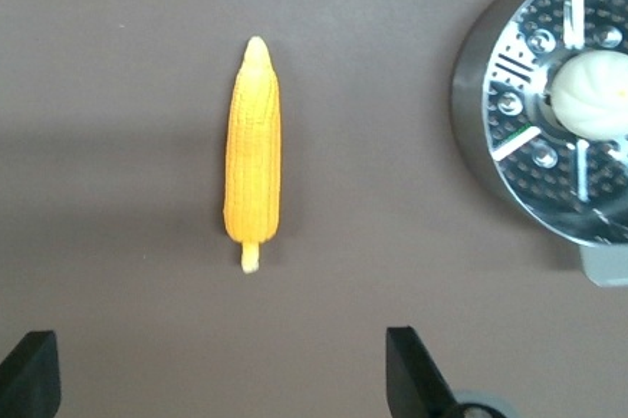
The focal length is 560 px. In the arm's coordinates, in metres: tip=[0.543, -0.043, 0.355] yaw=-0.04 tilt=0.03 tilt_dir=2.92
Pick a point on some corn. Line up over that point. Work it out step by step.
Corn: pixel (252, 147)
Spot straight below the gripper: (253, 165)
Gap right in the image ~ -0.001 m
Gap up in the image ~ 0.015 m
Image right, in the arm's axes = (cos(yaw), sin(yaw)) = (cos(-0.04), sin(-0.04)) = (0.999, -0.040)
Image up, in the arm's axes = (-sin(yaw), cos(yaw)) = (0.040, 0.999)
Move = gap right * image right + gap up * image up = -0.001 * (0.999, -0.040) + 0.015 * (0.040, 0.999) = (0.000, 0.015) m
New position = tip + move = (0.543, -0.043) + (0.000, 0.015) = (0.543, -0.028) m
Distance to move = sqrt(0.000**2 + 0.015**2) = 0.015 m
Already lined up (within 0.02 m)? 0.015 < 0.02, so yes
